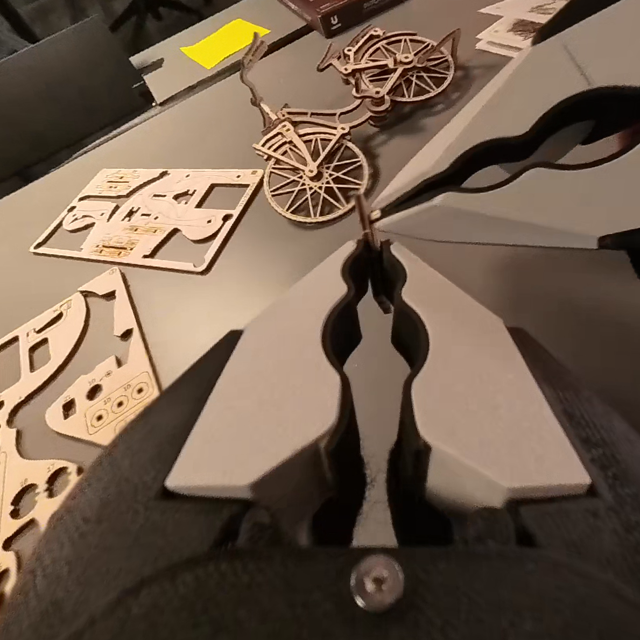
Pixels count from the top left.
[request] depth of the small thin wooden strip located at [365, 218]
a. 0.14 m b. 0.29 m
[reply] a. 0.14 m
[request] Tell me the distance from the camera to point [322, 97].
a. 0.07 m b. 0.34 m c. 0.03 m d. 0.16 m
[reply] b. 0.34 m
[request] I need to know: is point [297, 292] over 0.2 m from the camera?
a. No b. Yes
[reply] a. No
[request] The grey table located at [212, 129]: less than 0.2 m from camera?
a. No b. Yes
[reply] a. No
